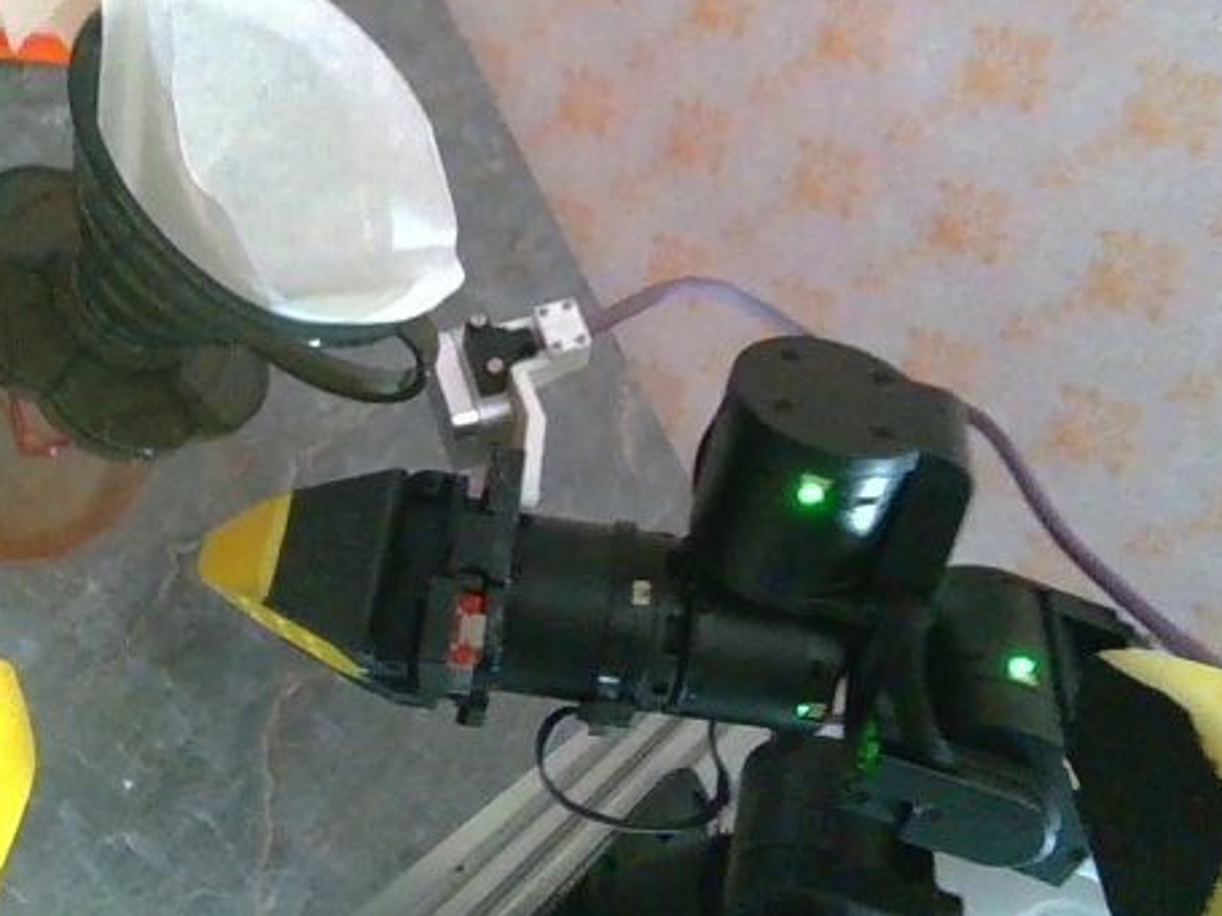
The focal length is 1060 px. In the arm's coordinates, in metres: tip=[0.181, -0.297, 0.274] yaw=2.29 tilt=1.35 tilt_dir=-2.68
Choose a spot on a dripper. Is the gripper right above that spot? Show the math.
Dripper: pixel (146, 304)
Spot straight below the gripper: below the image
Offset right in the image ≈ -0.003 m
Offset up in the image ≈ 0.134 m
Image right, in the arm's axes = (cos(yaw), sin(yaw)) = (cos(2.29), sin(2.29)) = (-0.659, 0.752)
Image up, in the arm's axes = (-sin(yaw), cos(yaw)) = (-0.752, -0.659)
Move = offset right × image right + offset up × image up = -0.003 × (-0.659, 0.752) + 0.134 × (-0.752, -0.659) = (-0.099, -0.091) m
New position = tip + move = (0.181, -0.297) + (-0.099, -0.091) = (0.082, -0.388) m
Distance to move = √((-0.099)² + (-0.091)²) = 0.134 m
Lined up (within 0.02 m)? 0.134 ≥ 0.02, so no
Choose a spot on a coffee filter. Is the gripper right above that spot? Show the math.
Coffee filter: pixel (264, 143)
Spot straight below the gripper: below the image
Offset right in the image ≈ 0.001 m
Offset up in the image ≈ 0.177 m
Image right, in the arm's axes = (cos(yaw), sin(yaw)) = (cos(2.29), sin(2.29)) = (-0.659, 0.752)
Image up, in the arm's axes = (-sin(yaw), cos(yaw)) = (-0.752, -0.659)
Move = offset right × image right + offset up × image up = 0.001 × (-0.659, 0.752) + 0.177 × (-0.752, -0.659) = (-0.134, -0.116) m
New position = tip + move = (0.181, -0.297) + (-0.134, -0.116) = (0.047, -0.413) m
Distance to move = √((-0.134)² + (-0.116)²) = 0.177 m
Lined up (within 0.02 m)? 0.177 ≥ 0.02, so no
